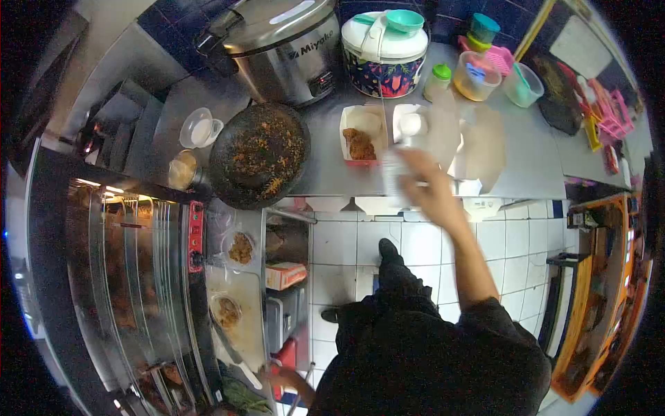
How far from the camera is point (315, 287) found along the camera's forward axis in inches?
54.78

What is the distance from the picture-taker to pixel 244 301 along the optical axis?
590 mm

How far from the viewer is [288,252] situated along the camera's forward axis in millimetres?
1328

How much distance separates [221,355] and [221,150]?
2.468ft

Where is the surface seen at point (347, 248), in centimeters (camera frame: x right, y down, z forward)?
(9.5, 27.8, 140.4)

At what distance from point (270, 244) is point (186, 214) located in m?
0.776

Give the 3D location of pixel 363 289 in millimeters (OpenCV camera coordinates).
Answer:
(200, 565, 1370)

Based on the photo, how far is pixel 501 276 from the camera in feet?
3.881

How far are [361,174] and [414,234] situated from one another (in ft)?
2.435

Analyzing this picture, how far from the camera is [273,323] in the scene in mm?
914

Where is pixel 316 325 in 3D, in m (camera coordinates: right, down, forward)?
(-0.117, 0.833, 1.331)

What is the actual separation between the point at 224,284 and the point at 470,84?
3.608ft

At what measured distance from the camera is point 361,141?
57.7cm

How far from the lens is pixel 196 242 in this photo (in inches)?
22.65

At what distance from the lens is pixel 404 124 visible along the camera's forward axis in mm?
593

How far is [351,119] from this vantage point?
61.5cm
